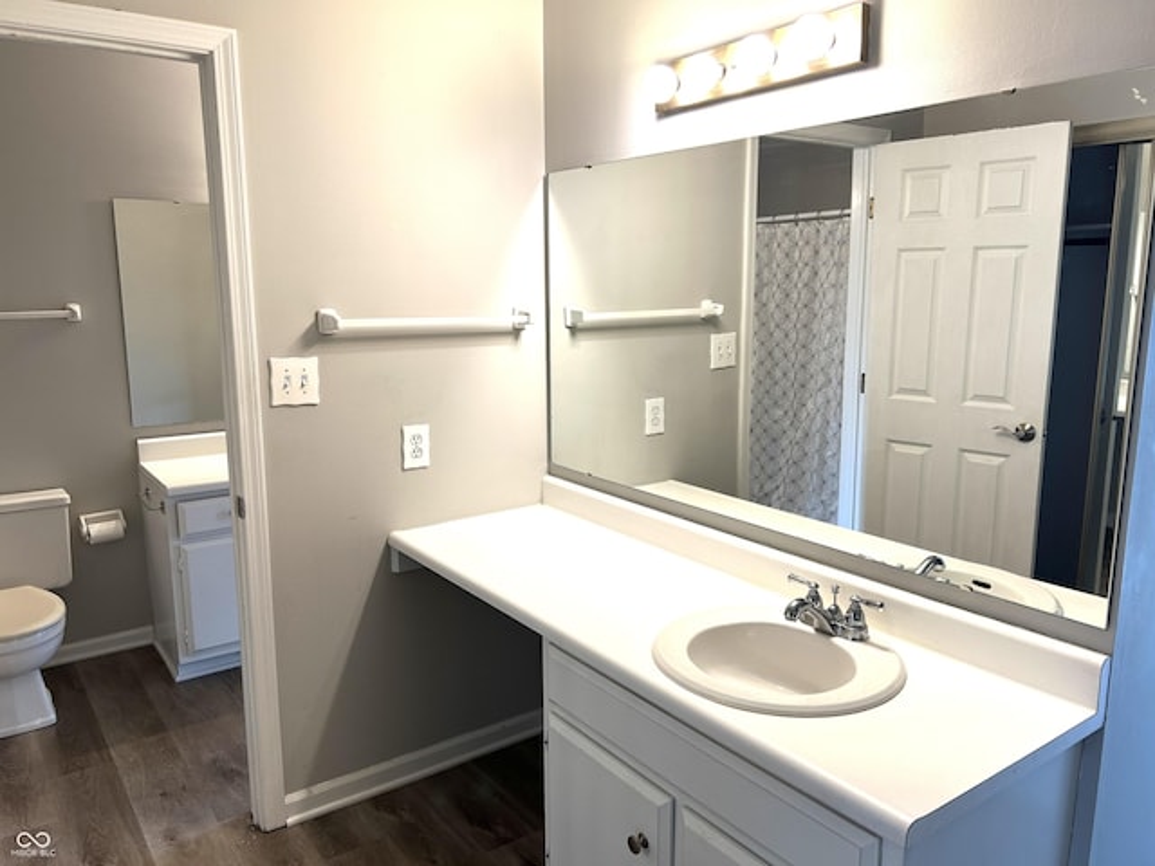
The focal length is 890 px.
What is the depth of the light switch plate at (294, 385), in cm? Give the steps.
Edges: (269, 381), (319, 381)
Physical size ≈ 12.2 cm
Apparent size = 319 − 269 = 50 px
Depth = focal length × physical size / apparent size = 890 × 12.2 / 50 = 217.2 cm
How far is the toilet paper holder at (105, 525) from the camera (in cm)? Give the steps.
Edges: (79, 531), (126, 524)
Physical size ≈ 17.5 cm
Apparent size = √((126 − 79)² + (531 − 524)²) = 48 px
Depth = focal length × physical size / apparent size = 890 × 17.5 / 48 = 324.5 cm
